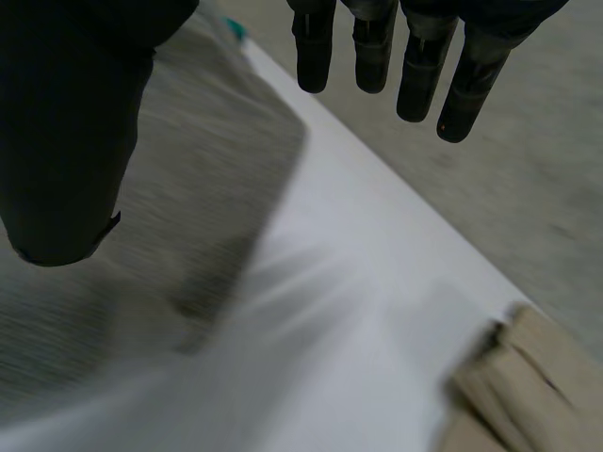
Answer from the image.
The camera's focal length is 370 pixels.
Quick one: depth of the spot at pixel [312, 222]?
Roughly 37.3 cm from the viewpoint.
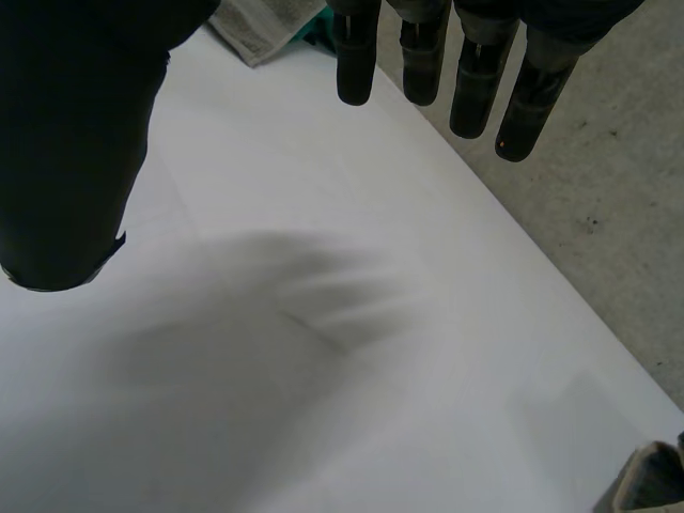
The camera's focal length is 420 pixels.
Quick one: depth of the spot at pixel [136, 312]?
Roughly 16.4 cm from the viewpoint.
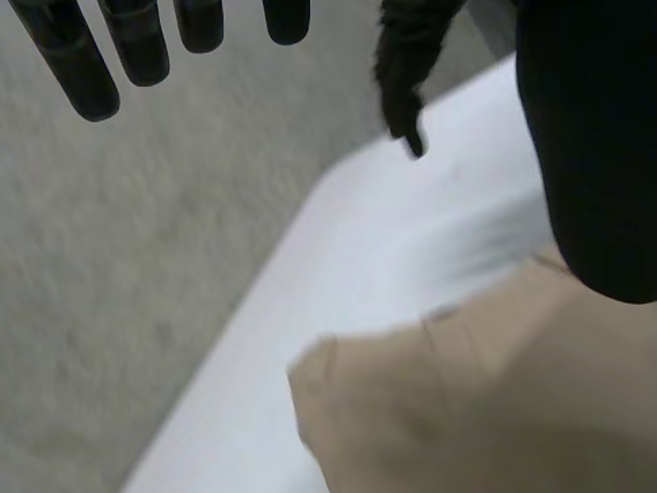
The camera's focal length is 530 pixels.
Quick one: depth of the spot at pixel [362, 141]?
Roughly 110.2 cm from the viewpoint.
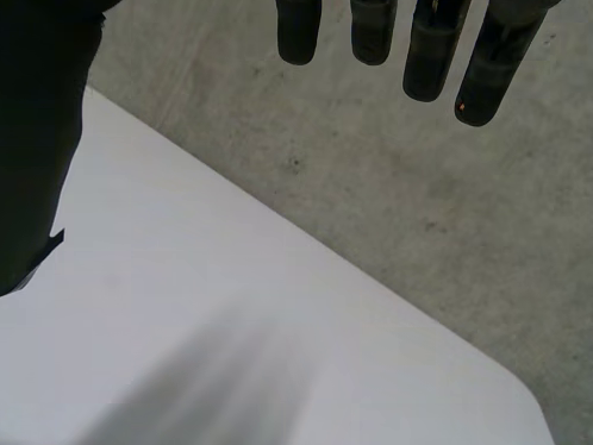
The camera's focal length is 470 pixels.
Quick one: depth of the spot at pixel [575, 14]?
Roughly 53.9 cm from the viewpoint.
